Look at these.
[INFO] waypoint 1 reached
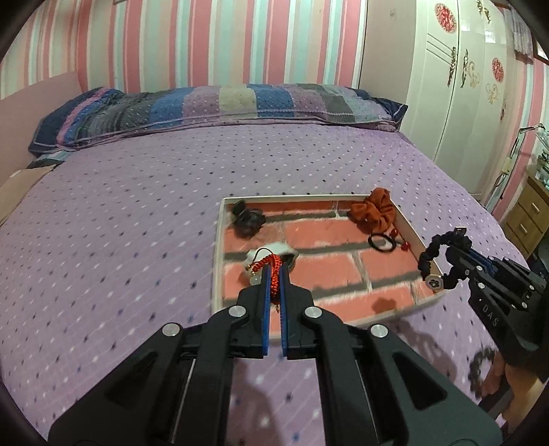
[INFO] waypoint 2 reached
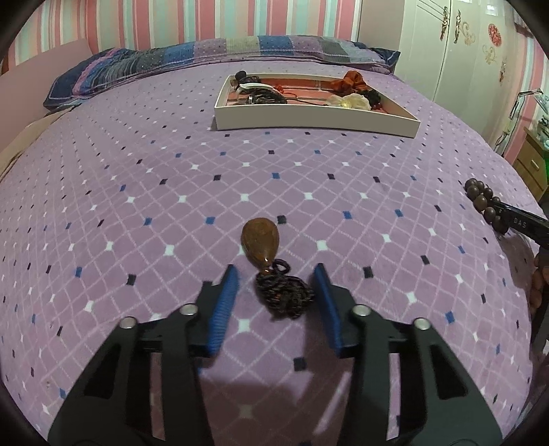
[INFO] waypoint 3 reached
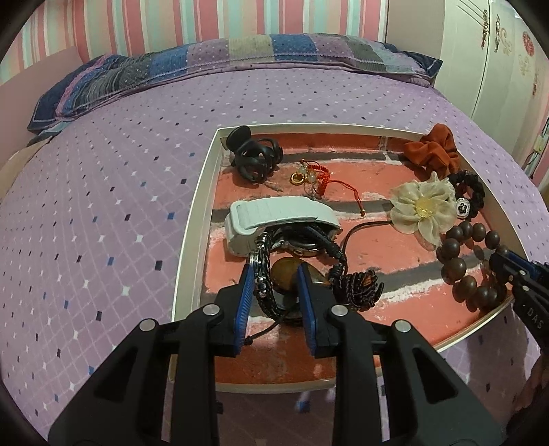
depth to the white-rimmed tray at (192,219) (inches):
5.5
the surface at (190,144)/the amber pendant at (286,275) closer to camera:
amber pendant at (286,275)
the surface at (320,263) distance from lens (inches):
5.9
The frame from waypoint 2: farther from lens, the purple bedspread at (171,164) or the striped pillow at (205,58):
striped pillow
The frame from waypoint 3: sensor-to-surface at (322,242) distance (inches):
5.6
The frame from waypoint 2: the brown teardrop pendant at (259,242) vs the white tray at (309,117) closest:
brown teardrop pendant
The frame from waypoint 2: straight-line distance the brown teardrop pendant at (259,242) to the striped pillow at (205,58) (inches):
41.6
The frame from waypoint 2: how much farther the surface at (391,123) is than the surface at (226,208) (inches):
4.4
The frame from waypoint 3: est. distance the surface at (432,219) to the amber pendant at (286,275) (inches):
5.5
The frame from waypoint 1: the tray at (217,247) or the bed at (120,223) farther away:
bed
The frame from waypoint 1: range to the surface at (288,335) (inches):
2.5
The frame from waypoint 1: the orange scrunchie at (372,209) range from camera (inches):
13.3
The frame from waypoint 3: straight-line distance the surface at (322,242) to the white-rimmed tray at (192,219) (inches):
3.6
